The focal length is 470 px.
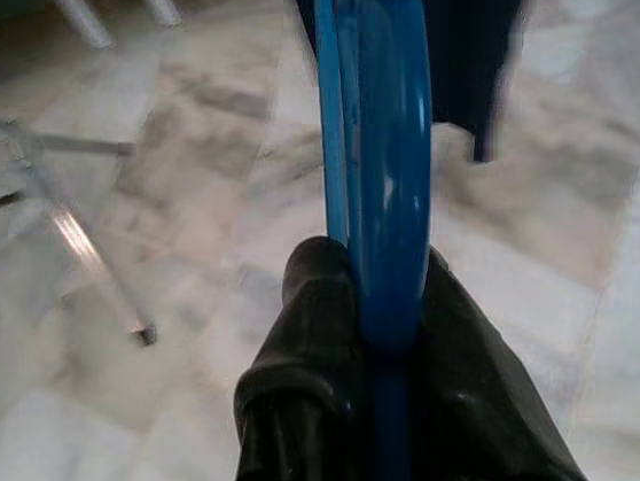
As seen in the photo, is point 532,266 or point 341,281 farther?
point 532,266

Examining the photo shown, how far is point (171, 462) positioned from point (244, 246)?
0.382 metres

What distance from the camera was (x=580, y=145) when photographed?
84.2 centimetres

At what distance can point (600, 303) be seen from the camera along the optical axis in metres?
0.721

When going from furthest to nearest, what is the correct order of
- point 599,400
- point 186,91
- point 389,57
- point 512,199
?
point 186,91, point 512,199, point 599,400, point 389,57

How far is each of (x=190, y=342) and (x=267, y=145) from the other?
422mm

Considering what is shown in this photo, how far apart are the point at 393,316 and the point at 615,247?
845 mm

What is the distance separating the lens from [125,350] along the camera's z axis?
811 mm

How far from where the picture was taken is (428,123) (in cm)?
6.2

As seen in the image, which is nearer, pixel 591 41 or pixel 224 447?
pixel 224 447

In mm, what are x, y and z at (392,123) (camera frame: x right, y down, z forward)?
(9, -15, 61)

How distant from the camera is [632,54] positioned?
0.892 meters

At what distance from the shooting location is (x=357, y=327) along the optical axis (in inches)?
2.53

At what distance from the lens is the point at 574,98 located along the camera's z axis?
0.878 m

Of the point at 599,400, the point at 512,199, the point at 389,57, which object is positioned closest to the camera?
the point at 389,57

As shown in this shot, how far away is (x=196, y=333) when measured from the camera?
0.801 metres

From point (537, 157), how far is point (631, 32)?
0.331 m

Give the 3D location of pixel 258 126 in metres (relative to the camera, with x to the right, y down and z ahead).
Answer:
(-0.131, -0.241, 0.979)

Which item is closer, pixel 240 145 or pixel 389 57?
pixel 389 57

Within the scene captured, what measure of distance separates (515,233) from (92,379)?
2.565ft

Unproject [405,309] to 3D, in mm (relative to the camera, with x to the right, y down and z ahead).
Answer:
(11, 9, 61)

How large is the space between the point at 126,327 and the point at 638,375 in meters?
0.818

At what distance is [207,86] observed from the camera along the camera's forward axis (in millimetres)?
1069
